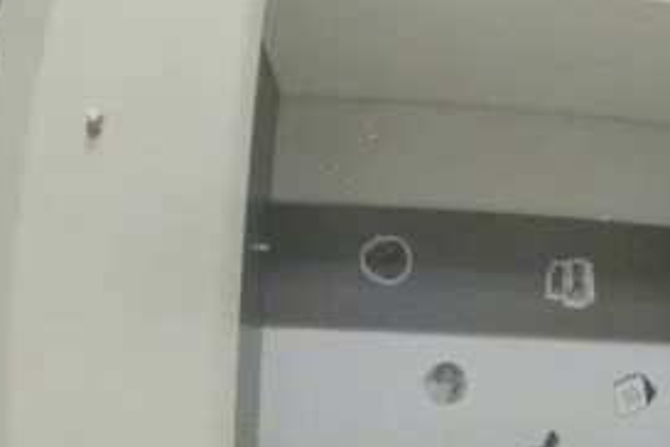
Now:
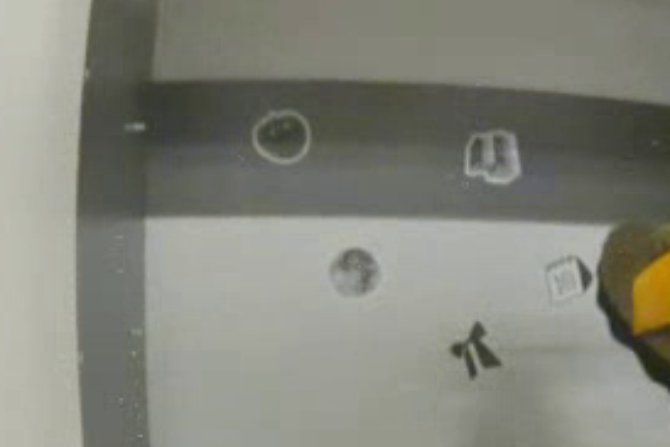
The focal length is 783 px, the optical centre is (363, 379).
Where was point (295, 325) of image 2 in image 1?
[392, 428]
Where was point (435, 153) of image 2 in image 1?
[520, 278]
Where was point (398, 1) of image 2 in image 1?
[491, 136]
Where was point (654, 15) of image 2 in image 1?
out of view
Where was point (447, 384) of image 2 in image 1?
out of view
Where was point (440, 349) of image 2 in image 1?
out of view
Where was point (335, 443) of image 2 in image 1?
out of view
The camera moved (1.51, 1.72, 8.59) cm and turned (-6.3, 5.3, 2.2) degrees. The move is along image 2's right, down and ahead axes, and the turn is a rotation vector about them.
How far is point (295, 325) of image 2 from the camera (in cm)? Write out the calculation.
In image 1: (392, 428)
Lens distortion: too large to triangulate
Depth by eye ≈ 56.7 cm
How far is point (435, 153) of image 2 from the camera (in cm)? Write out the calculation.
In image 1: (520, 278)
Lens distortion: too large to triangulate
Depth by eye ≈ 56.5 cm
